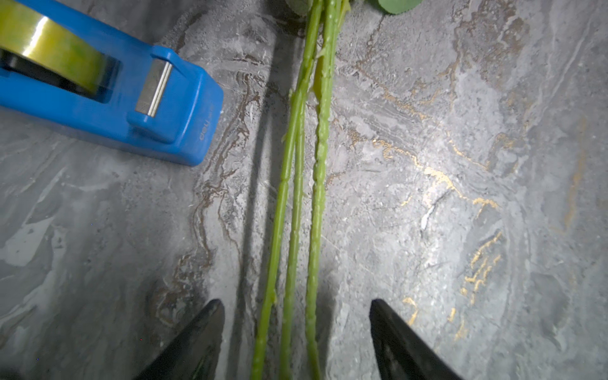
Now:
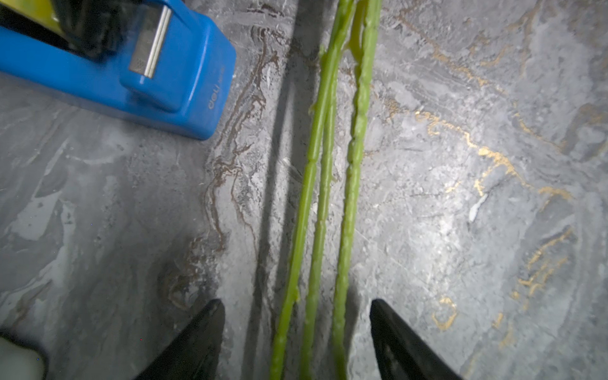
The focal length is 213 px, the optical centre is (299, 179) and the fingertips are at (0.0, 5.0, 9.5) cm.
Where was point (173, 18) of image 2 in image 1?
[173, 70]
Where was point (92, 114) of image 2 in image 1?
[90, 145]
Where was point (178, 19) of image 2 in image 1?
[177, 71]
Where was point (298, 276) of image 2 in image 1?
[274, 281]
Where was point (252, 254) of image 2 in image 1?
[237, 268]
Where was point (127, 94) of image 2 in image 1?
[129, 129]
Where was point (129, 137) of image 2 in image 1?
[124, 165]
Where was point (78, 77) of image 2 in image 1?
[86, 115]
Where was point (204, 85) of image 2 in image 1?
[196, 120]
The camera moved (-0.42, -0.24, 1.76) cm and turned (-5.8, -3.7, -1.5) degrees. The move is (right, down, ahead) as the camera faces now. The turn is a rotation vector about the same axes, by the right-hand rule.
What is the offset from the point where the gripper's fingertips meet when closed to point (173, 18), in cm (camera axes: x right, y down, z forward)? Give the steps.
In image 1: (173, 70)
Lens distortion: small
With the camera's turn undone = (173, 70) rotated by (5.8, 3.7, 1.5) degrees = (187, 43)
Parallax in y = 43 - 18 = 25 px
Pixels from centre = 43 - 179 = -136 px
Depth = (focal length * move down - pixels from centre * move ahead) / parallax = (213 * (-0.24) - (-136) * 1.76) / 25 = (-51.12 - (-239.36)) / 25 = 188.24 / 25 = 7.5 cm
Right of the camera ~ -4.5 cm
Down from the camera ~ -5.3 cm
From the fingertips = (right, down, depth) - fingertips = (-4.5, -5.3, 7.5) - (0.0, 5.0, 9.5) = (-4.5, -10.3, -2.0) cm
If I closed now, would that point be between the fingertips? no
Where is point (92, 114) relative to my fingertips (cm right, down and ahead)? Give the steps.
In image 1: (90, 145)
Lens distortion: small
With the camera's turn undone = (90, 145) rotated by (5.8, 3.7, 1.5) degrees = (112, 120)
Parallax in x = 112 - 92 = 20 px
Pixels from centre = 112 - 299 = -187 px
Depth = (focal length * move right - pixels from centre * move ahead) / parallax = (213 * (-0.42) - (-187) * 1.76) / 20 = (-89.46 - (-329.12)) / 20 = 239.66 / 20 = 12.0 cm
Right of the camera ~ -11.7 cm
Down from the camera ~ -3.4 cm
From the fingertips = (right, down, depth) - fingertips = (-11.7, -3.4, 12.0) - (0.0, 5.0, 9.5) = (-11.7, -8.4, 2.5) cm
If I closed now, would that point be between the fingertips? no
